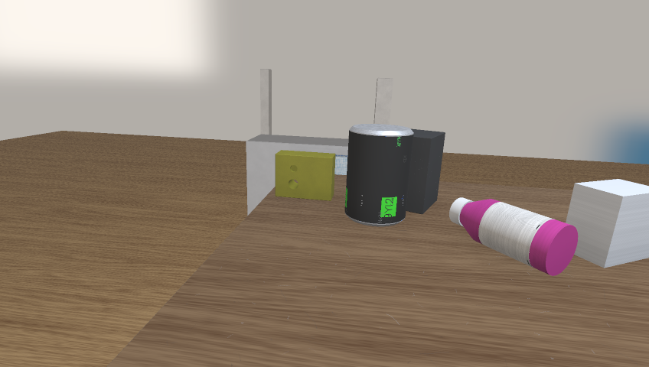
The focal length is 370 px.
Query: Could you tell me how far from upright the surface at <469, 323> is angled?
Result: about 90°
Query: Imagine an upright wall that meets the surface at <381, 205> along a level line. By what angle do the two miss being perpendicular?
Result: about 90°
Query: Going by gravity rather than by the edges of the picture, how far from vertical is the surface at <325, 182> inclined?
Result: about 0°
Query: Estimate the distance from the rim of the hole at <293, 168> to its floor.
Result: about 0.5 cm
